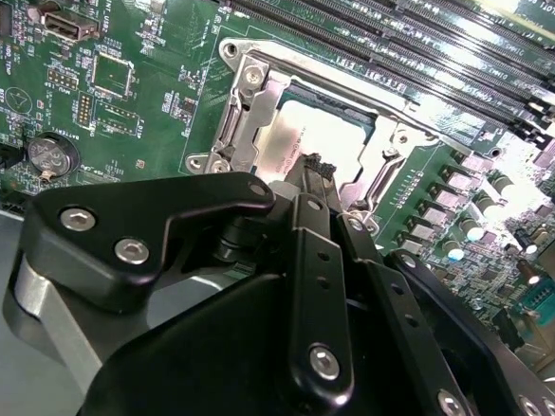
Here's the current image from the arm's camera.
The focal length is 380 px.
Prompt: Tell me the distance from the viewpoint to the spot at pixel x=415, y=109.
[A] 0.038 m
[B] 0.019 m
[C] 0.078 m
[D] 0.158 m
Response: D

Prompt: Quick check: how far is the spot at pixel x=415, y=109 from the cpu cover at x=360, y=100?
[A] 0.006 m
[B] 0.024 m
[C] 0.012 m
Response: B

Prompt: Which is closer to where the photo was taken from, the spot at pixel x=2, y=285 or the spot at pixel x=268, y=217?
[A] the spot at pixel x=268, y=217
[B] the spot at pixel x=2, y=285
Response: A

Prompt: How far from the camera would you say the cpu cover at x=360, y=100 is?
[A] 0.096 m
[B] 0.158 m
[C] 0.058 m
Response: B

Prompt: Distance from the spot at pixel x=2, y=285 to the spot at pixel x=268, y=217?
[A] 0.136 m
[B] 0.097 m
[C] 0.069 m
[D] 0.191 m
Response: A

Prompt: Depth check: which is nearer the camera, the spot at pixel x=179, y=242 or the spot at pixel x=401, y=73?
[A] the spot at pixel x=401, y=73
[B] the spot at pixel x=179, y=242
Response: B

